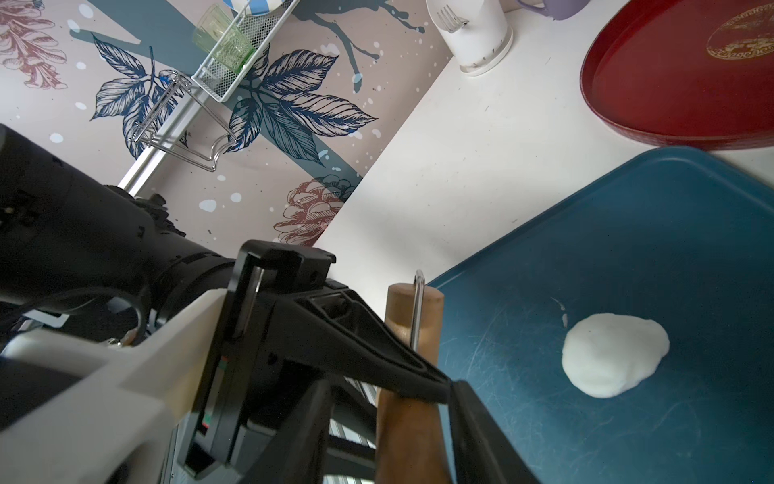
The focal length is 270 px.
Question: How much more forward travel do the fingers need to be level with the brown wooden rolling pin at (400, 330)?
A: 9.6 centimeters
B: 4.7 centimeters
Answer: B

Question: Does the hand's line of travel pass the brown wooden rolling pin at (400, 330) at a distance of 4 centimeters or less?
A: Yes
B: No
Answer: A

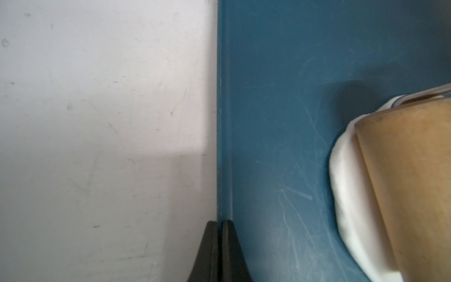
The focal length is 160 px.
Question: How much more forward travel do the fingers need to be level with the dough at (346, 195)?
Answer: 0.7 centimeters

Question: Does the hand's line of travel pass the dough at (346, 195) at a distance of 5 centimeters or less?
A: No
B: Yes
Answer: A

